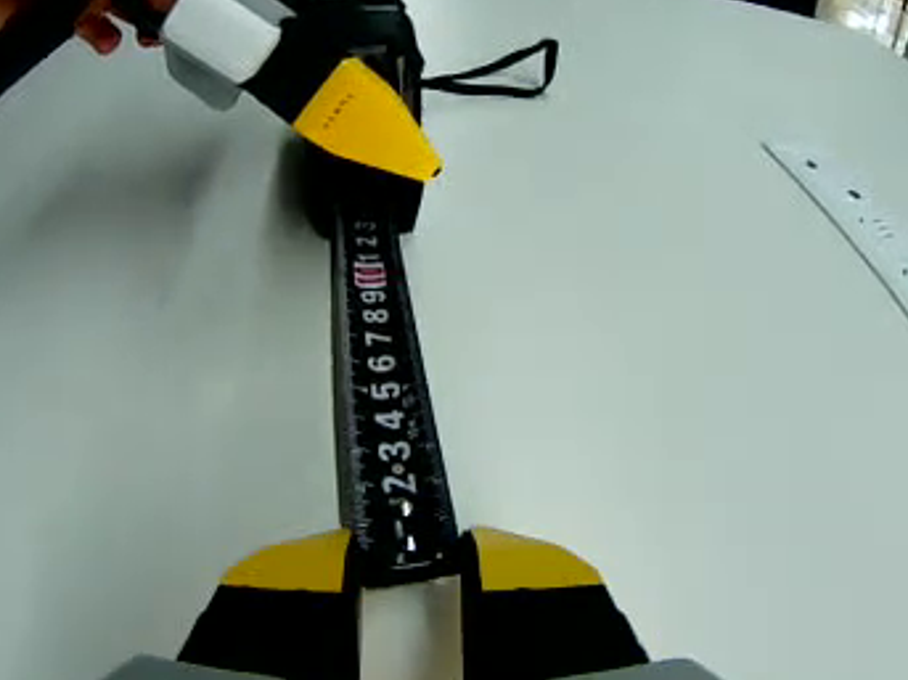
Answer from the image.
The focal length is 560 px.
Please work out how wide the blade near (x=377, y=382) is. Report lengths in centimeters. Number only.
2.5
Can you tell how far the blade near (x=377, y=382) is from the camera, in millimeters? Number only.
151
